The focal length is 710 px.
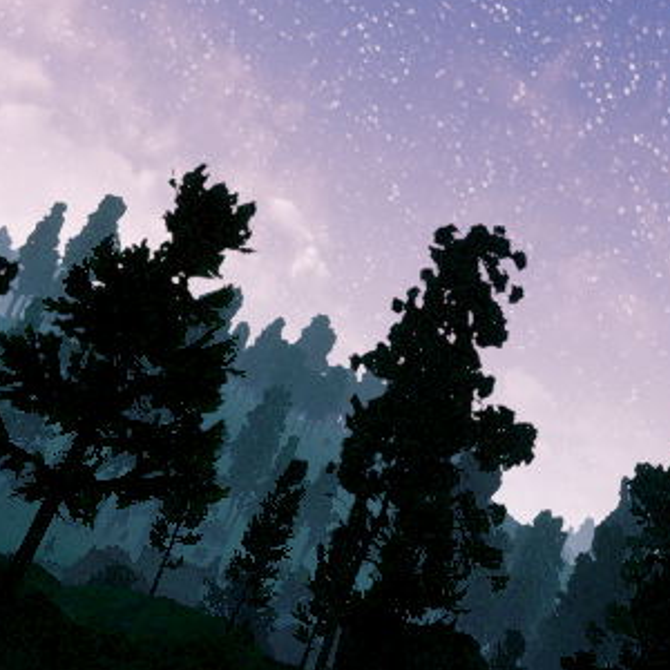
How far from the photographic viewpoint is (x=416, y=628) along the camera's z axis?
66.9ft

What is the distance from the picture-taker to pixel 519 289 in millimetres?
62380

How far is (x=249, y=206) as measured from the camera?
1642 cm

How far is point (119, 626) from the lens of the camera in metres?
65.8

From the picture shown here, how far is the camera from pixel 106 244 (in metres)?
16.9

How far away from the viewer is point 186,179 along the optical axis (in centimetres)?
1702

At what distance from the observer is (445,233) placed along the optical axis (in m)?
62.0

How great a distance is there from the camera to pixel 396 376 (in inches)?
2259
